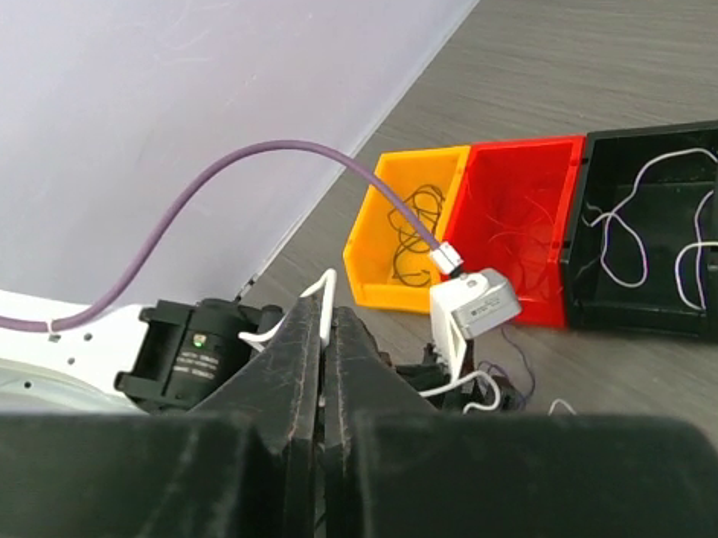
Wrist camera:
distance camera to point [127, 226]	79.1 cm
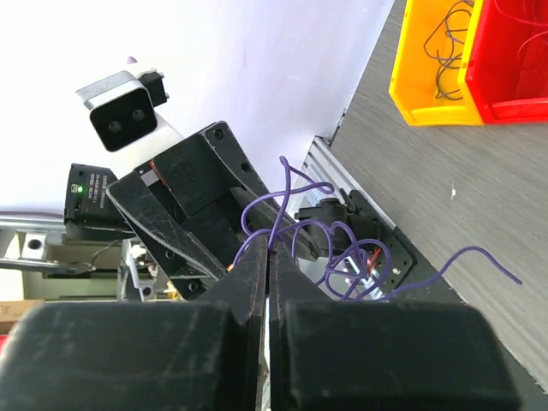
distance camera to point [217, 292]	8.6 cm
